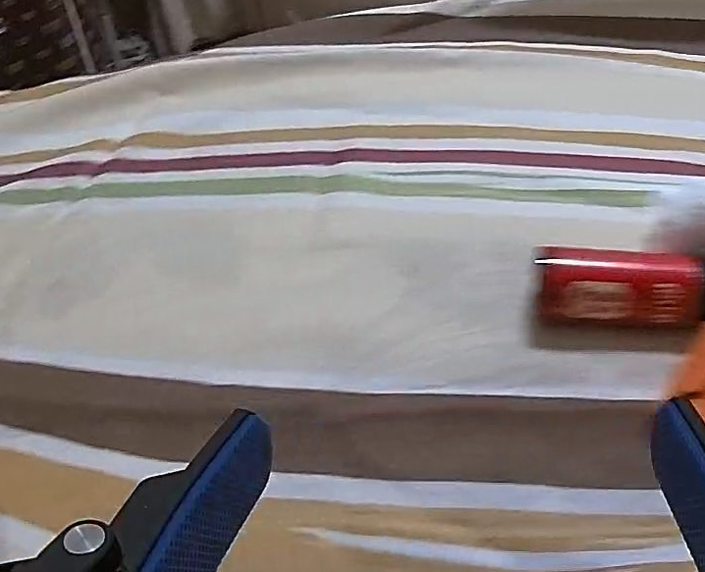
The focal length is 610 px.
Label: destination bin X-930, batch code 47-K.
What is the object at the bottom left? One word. Gripper
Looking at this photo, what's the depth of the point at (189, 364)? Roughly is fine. Approximately 20 cm.
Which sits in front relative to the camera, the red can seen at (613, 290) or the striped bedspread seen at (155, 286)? The red can is nearer.
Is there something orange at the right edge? Yes, part of an orange object shows at the right edge.
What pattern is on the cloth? The cloth has stripes in several colours.
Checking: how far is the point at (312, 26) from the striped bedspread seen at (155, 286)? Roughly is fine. 23 cm or so.
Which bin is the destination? The destination is bin X-930.
